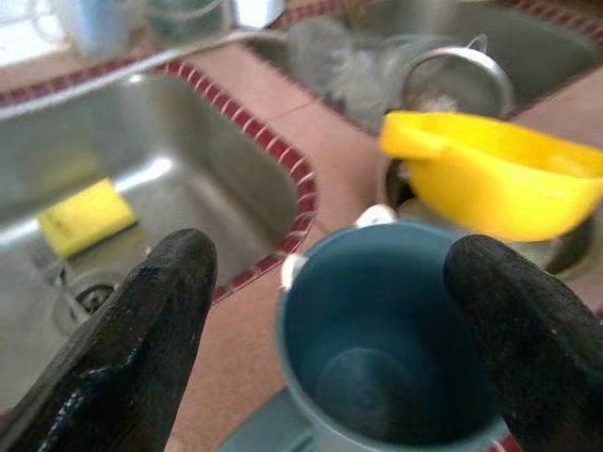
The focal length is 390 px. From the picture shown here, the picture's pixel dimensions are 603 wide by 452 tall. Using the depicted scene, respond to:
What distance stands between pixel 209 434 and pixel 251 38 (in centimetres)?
43.5

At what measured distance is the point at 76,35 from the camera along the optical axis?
401 mm

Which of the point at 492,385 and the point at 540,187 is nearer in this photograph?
the point at 492,385

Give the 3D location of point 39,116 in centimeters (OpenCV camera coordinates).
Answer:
(-27.5, -11.1, 39.1)

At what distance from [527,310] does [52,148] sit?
0.48m

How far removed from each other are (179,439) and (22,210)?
0.39m

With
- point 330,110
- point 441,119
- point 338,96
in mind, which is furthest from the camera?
point 338,96

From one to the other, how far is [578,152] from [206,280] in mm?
253

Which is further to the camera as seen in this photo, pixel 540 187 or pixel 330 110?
pixel 330 110

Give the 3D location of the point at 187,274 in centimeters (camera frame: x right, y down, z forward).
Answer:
(-2.4, 1.1, 7.9)

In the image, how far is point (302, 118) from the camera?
356 millimetres

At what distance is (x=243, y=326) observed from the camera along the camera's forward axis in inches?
8.55

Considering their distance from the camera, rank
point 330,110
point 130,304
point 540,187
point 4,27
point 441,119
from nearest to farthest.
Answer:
point 130,304 → point 540,187 → point 441,119 → point 330,110 → point 4,27

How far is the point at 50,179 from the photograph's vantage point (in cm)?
43.8

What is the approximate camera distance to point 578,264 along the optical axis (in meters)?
0.22

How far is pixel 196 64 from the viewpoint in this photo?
0.42 metres

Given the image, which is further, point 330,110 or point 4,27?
point 4,27

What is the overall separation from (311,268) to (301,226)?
13.4cm

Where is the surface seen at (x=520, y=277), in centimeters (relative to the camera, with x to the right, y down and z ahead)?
(4.3, 1.1, 7.5)

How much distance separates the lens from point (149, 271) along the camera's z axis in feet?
0.25

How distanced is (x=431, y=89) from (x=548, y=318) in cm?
61.3

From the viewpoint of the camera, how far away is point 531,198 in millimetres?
184

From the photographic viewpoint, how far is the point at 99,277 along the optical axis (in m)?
0.43
